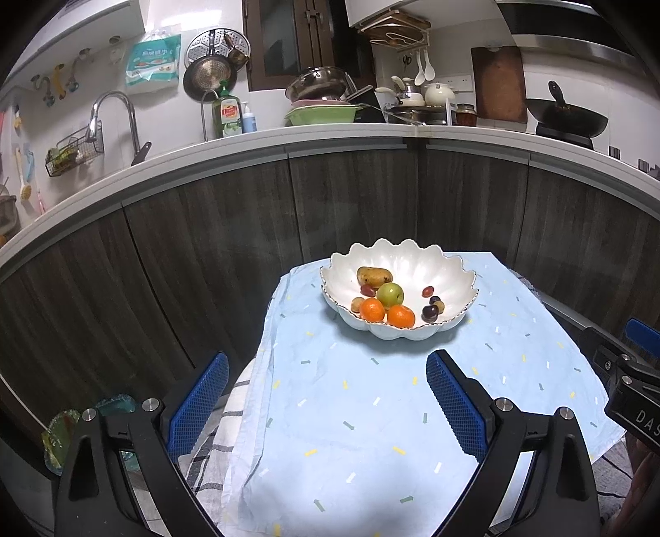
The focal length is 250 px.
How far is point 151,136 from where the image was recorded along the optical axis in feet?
2.263

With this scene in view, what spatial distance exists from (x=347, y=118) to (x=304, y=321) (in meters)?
0.829

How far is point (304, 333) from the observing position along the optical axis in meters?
0.413

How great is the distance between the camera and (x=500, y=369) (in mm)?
296

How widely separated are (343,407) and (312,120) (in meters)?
0.927

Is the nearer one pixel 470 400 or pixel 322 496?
pixel 470 400

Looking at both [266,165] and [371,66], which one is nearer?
[266,165]

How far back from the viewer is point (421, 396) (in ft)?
0.952

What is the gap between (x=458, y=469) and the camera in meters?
0.192

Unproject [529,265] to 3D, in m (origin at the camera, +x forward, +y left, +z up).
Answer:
(0.508, -0.527, 0.040)

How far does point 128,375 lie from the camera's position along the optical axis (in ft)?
1.721

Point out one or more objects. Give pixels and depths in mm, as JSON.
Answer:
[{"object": "white scalloped bowl", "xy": [453, 272], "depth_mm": 456}, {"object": "counter", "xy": [330, 134], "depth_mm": 539}, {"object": "light blue patterned cloth", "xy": [371, 413], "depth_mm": 280}, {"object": "green apple", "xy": [390, 293], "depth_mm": 415}, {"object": "checked cloth", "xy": [214, 446], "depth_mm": 241}, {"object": "yellow-brown mango", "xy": [373, 276], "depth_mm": 481}]

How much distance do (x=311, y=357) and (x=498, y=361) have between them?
0.292m

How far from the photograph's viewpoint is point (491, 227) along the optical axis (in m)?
0.582

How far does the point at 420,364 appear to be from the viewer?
33.9 centimetres

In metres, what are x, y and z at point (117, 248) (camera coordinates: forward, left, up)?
(0.414, 0.462, 0.071)

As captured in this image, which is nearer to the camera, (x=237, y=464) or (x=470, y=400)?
(x=470, y=400)

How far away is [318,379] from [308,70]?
1.026m
